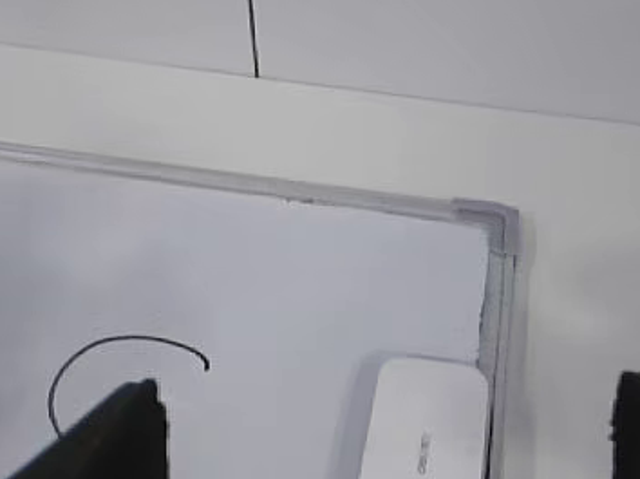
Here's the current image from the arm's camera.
Prompt: Which is further into the scene, the spot at column 418, row 261 or the eraser @ column 420, row 476?
Response: the spot at column 418, row 261

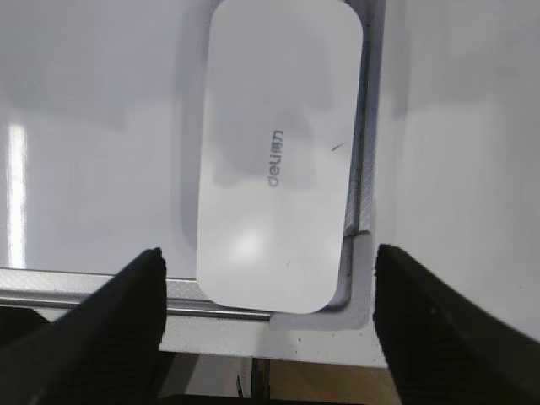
Prompt: Which is further into the scene, the spot at column 317, row 326 or the eraser @ column 274, row 152?
Response: the spot at column 317, row 326

